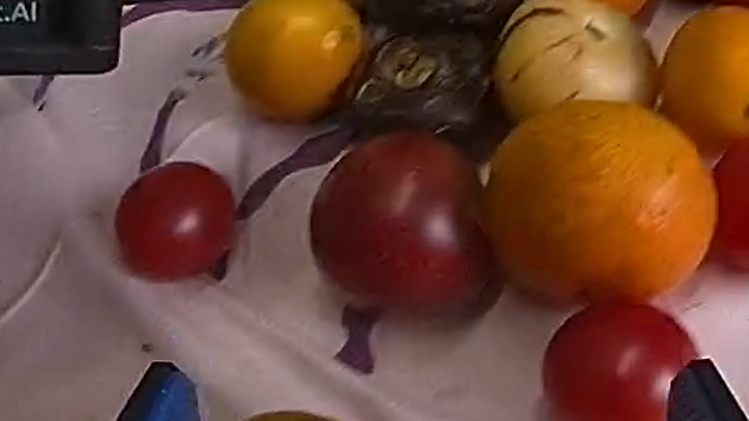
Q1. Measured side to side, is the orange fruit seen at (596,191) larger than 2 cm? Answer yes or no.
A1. yes

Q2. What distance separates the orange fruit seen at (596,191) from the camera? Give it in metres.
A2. around 0.156 m

